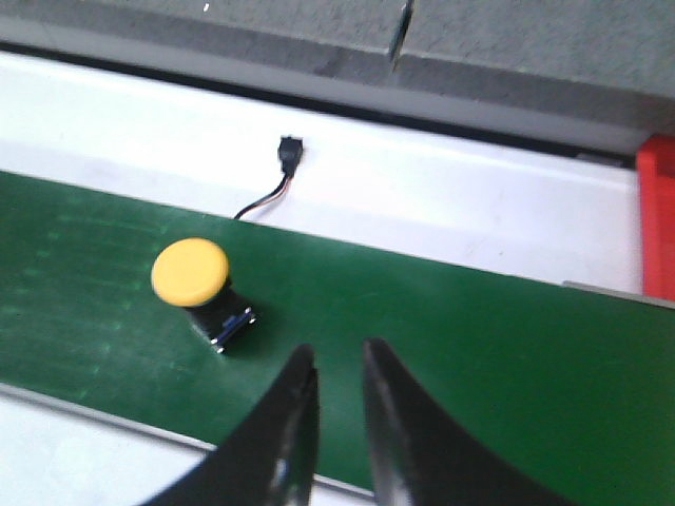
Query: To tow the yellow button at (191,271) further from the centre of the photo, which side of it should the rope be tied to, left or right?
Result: left
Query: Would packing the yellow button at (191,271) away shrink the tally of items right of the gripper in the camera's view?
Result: no
